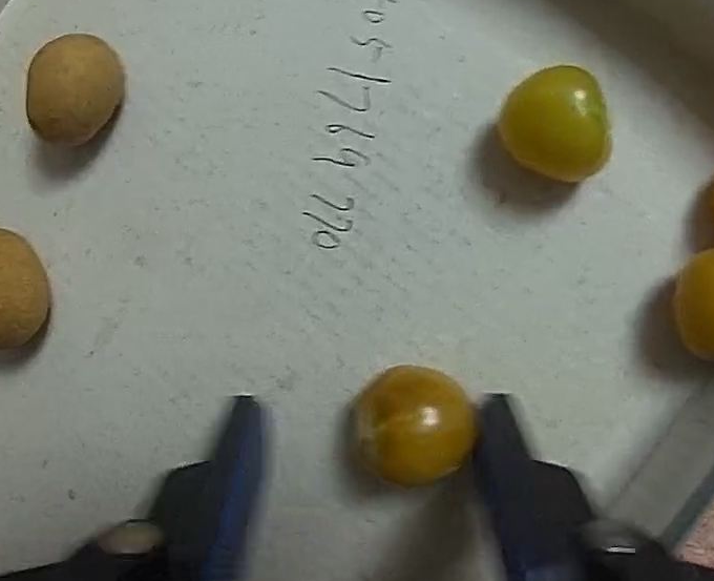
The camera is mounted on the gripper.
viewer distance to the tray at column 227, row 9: 138 mm
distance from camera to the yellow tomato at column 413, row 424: 111 mm
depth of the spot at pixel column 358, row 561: 131 mm
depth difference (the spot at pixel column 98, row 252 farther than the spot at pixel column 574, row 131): 33 mm
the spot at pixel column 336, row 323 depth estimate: 132 mm
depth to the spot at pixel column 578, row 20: 125 mm
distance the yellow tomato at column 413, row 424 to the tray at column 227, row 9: 101 mm
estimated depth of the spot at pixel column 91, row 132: 132 mm
